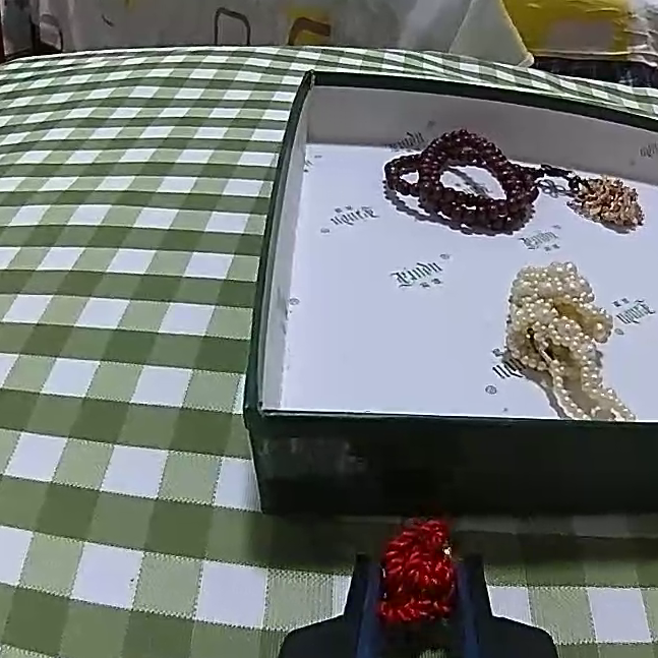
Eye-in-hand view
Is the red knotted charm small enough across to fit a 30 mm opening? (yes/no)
yes
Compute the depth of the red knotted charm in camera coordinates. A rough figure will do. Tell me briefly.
112 mm.
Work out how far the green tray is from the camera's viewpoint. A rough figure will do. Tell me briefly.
Depth: 134 mm.
